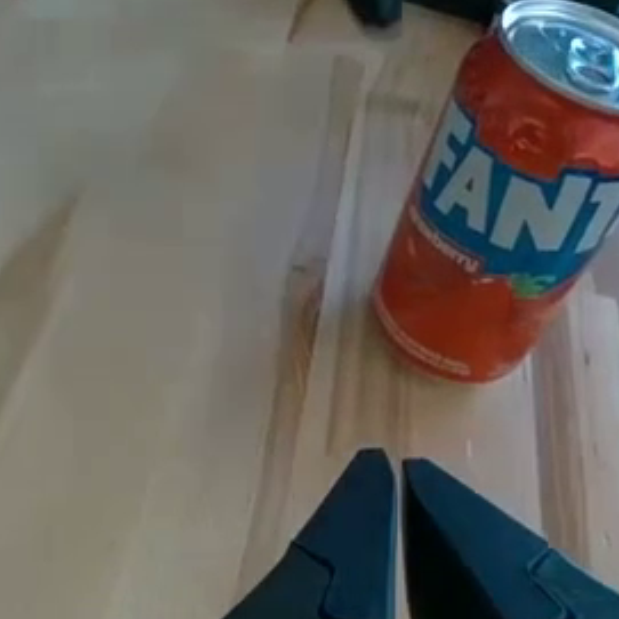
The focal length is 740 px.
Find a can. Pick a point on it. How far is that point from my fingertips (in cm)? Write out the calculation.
Where the fingertips would meet: at (414, 485), depth ~ 10.9 cm
Can: at (549, 142), depth ~ 20.7 cm
Ahead = object depth - fingertip depth = 20.7 - 10.9 = 9.8 cm
Right of the fingertips ~ 4.7 cm
Down from the fingertips ~ -7.9 cm
Distance = sqrt(ahead**2 + right**2 + down**2) = sqrt(9.8**2 + 4.7**2 + (-7.9)**2) = 13.4 cm
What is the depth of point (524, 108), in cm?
20.6
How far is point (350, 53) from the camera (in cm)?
40.8
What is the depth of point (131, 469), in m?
0.23
